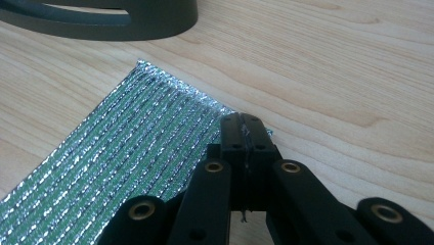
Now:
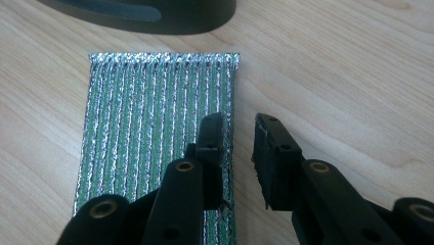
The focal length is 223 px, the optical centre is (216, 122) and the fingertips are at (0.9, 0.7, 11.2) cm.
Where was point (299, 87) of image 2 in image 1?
[264, 70]
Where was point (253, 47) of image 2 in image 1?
[217, 44]
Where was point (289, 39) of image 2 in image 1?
[248, 35]
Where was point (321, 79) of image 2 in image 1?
[282, 62]
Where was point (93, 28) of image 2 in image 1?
[65, 41]
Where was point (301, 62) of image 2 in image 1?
[262, 51]
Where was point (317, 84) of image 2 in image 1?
[280, 66]
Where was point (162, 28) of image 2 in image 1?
[132, 33]
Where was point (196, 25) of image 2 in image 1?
[163, 27]
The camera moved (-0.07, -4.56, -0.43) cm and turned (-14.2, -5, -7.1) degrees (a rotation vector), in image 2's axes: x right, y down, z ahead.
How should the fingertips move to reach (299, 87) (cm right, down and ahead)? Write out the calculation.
Same point in image 1: (264, 70)
Lens distortion: small
Corrected for the turn = (264, 70) rotated by (14.2, 5, 7.1) degrees = (301, 13)
Parallax in y = 13 − 87 = -74 px
Pixels from centre = 13 − 122 = -109 px
Depth = (focal length × move down − pixels from centre × move ahead) ÷ parallax = (223 × (-4.56) − (-109) × (-0.43)) ÷ (-74) = (-1016.88 − 46.87) ÷ (-74) = -1063.75 ÷ (-74) = 14.4 cm
Right of the camera = (x − centre x) × depth ÷ focal length = (299 − 216) × 14.4 ÷ 223 = 5.4 cm
Down from the camera = (y − centre y) × depth ÷ focal length = (87 − 122) × 14.4 ÷ 223 = -2.3 cm
Offset = (right, down, depth) − fingertips = (5.4, -2.3, 14.4) − (0.9, 0.7, 11.2) = (4.5, -3.0, 3.2) cm
Would the fingertips close on that exact spot? no
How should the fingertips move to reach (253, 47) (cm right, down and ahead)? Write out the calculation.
Same point in image 1: (217, 44)
Lens distortion: small
Corrected for the turn = (217, 44) rotated by (14.2, 5, 7.1) degrees = (253, -24)
Parallax in y = -24 − 47 = -71 px
Pixels from centre = -24 − 122 = -146 px
Depth = (focal length × move down − pixels from centre × move ahead) ÷ parallax = (223 × (-4.56) − (-146) × (-0.43)) ÷ (-71) = (-1016.88 − 62.78) ÷ (-71) = -1079.66 ÷ (-71) = 15.2 cm
Right of the camera = (x − centre x) × depth ÷ focal length = (253 − 216) × 15.2 ÷ 223 = 2.5 cm
Down from the camera = (y − centre y) × depth ÷ focal length = (47 − 122) × 15.2 ÷ 223 = -5.1 cm
Offset = (right, down, depth) − fingertips = (2.5, -5.1, 15.2) − (0.9, 0.7, 11.2) = (1.6, -5.8, 4.0) cm
Would the fingertips close on that exact spot? no
